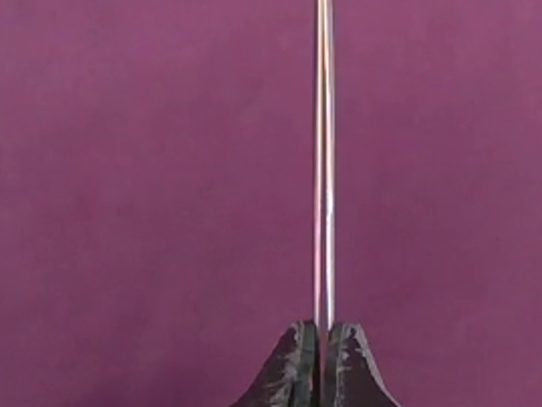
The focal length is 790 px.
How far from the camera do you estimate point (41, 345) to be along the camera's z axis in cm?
19.5

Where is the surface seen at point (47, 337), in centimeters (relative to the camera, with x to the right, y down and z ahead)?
(-5.3, 3.2, 19.5)

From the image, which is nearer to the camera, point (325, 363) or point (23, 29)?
point (325, 363)

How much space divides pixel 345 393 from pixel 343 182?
12.1 centimetres

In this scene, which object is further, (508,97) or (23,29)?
(508,97)

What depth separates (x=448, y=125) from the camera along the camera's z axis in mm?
235

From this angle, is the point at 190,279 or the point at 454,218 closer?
the point at 190,279

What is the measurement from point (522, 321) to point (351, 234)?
0.065 m

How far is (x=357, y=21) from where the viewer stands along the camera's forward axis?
0.227 metres

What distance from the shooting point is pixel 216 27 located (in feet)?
0.698

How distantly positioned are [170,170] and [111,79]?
0.088 ft

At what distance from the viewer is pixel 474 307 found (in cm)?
23.4

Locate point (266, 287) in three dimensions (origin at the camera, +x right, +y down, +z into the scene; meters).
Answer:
(-0.001, 0.023, 0.213)

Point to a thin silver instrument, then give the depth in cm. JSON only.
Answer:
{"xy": [321, 125], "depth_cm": 21.9}

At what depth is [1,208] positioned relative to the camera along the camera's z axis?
0.635ft

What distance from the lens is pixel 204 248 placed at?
20.9 centimetres

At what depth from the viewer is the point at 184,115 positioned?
0.685ft

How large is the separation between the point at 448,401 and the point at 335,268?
0.054m
